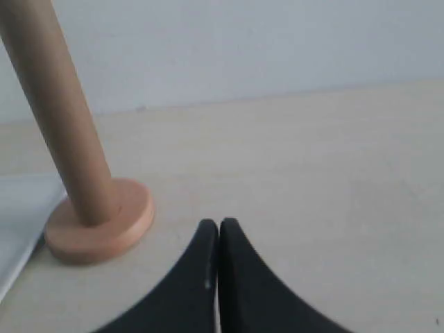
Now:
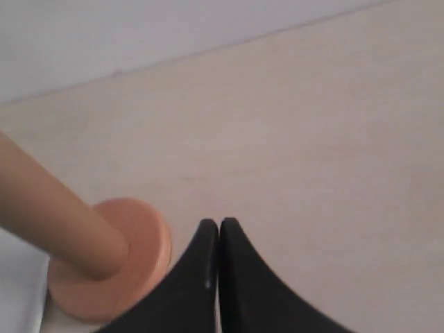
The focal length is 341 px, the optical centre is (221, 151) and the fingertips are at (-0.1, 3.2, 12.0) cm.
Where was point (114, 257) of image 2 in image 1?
[107, 209]
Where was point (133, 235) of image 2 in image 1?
[125, 202]
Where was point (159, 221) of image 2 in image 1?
[149, 195]
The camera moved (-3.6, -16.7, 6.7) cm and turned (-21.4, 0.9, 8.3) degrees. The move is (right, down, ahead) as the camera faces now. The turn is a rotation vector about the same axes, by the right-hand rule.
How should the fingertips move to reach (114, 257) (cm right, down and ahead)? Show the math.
Match in image 1: (107, 209)
Lens distortion: small
Corrected for the turn = (107, 209) rotated by (21.4, -0.9, -8.3) degrees = (102, 97)
Disparity in y = 97 - 257 = -160 px
Pixels from centre = 97 - 151 = -54 px
Depth = (focal length · move down - pixels from centre · move ahead) / disparity = (341 · (-16.7) - (-54) · 6.7) / (-160) = (-5694.7 - (-361.8)) / (-160) = -5332.9 / (-160) = 33.3 cm
Right of the camera ≈ -10.3 cm
Down from the camera ≈ 10.2 cm
From the fingertips = (right, down, depth) - fingertips = (-10.3, 10.2, 33.3) - (-0.1, 3.2, 12.0) = (-10.2, 7.0, 21.3) cm
If I closed now, would that point be between the fingertips? no
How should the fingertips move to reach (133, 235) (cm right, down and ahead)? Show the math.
Match in image 1: (125, 202)
Lens distortion: small
Corrected for the turn = (125, 202) rotated by (21.4, -0.9, -8.3) degrees = (118, 87)
Disparity in y = 87 - 235 = -148 px
Pixels from centre = 87 - 151 = -64 px
Depth = (focal length · move down - pixels from centre · move ahead) / disparity = (341 · (-16.7) - (-64) · 6.7) / (-148) = (-5694.7 - (-428.8)) / (-148) = -5265.9 / (-148) = 35.6 cm
Right of the camera = (x - centre x) · depth / focal length = (133 - 221) · 35.6 / 341 = -9.2 cm
Down from the camera = (y - centre y) · depth / focal length = (235 - 151) · 35.6 / 341 = 8.8 cm
From the fingertips = (right, down, depth) - fingertips = (-9.2, 8.8, 35.6) - (-0.1, 3.2, 12.0) = (-9.1, 5.6, 23.6) cm
If I closed now, would that point be between the fingertips? no
